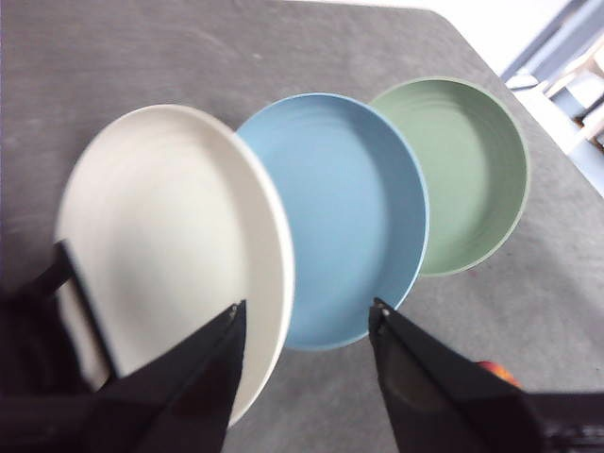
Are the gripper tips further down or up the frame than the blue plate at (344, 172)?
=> down
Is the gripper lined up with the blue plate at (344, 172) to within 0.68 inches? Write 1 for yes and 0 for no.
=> 0
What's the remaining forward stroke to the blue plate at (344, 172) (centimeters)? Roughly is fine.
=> 23 centimeters
